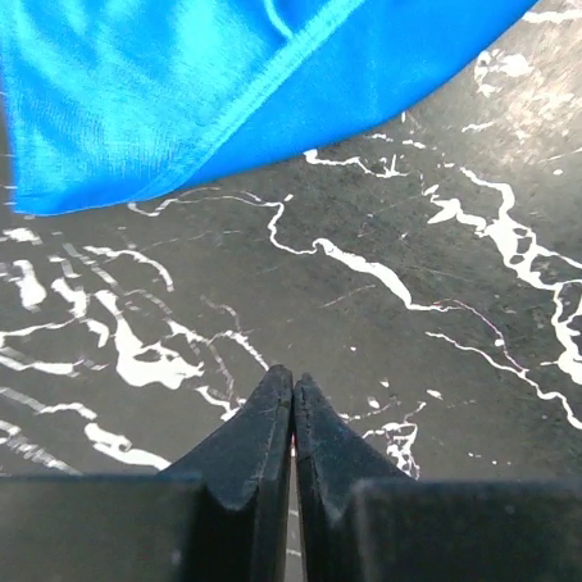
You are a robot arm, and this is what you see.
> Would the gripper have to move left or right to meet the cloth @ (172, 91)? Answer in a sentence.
It's left for the cloth.
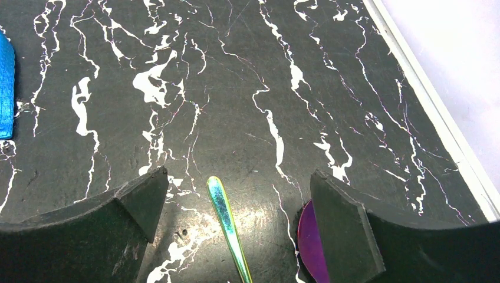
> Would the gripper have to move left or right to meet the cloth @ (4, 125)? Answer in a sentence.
It's left for the cloth.
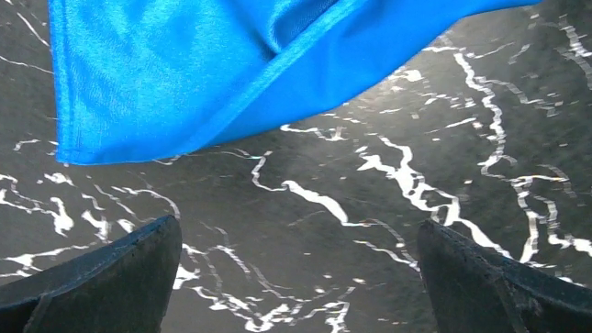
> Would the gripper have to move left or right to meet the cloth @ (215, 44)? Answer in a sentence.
It's left for the cloth.
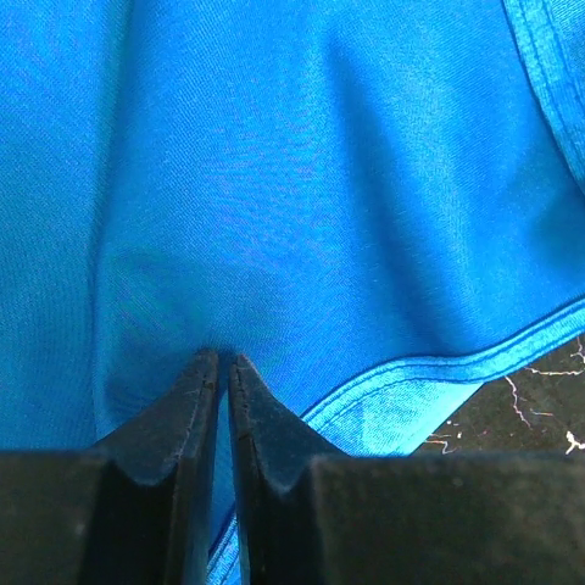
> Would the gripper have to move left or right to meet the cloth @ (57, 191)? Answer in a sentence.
It's left for the cloth.
